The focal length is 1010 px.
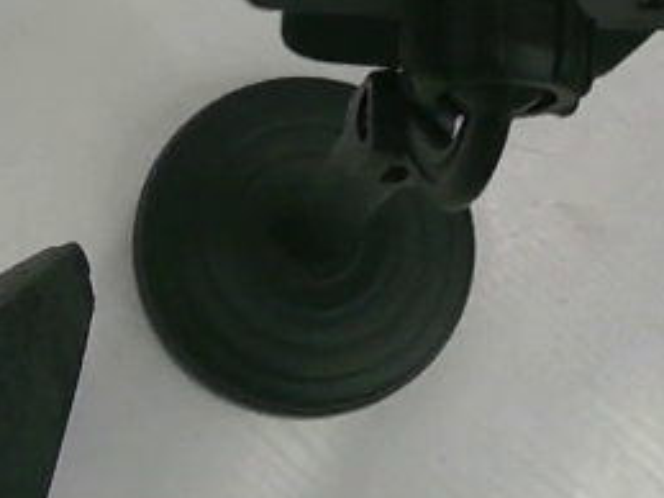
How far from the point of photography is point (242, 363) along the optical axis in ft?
1.047

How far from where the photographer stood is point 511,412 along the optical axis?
1.113 ft

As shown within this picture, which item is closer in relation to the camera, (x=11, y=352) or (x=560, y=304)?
(x=11, y=352)

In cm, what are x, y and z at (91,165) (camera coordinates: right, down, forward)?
(-8.0, -2.8, 34.0)

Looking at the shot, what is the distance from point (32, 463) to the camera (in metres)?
0.133

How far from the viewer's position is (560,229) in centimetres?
35.3

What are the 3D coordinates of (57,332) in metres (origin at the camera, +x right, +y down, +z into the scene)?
(-0.037, 0.011, 0.141)

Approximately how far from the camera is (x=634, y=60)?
36.8 cm

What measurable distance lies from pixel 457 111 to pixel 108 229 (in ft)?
0.660

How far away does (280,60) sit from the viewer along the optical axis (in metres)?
0.353

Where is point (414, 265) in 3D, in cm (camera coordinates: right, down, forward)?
(2.7, 0.5, 33.5)

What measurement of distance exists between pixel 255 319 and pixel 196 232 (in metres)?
0.034

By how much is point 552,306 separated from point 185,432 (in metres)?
0.129

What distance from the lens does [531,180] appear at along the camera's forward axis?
355 millimetres

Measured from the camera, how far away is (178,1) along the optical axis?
13.92 inches

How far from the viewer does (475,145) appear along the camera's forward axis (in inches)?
6.35

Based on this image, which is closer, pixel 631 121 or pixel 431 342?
pixel 431 342

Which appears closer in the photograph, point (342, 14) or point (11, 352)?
point (11, 352)

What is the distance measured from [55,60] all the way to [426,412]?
173 millimetres

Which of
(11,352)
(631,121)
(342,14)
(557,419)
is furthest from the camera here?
(631,121)

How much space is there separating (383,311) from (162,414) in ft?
0.252

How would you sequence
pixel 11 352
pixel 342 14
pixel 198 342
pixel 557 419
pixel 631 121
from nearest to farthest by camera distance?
1. pixel 11 352
2. pixel 342 14
3. pixel 198 342
4. pixel 557 419
5. pixel 631 121

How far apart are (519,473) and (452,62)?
0.721ft
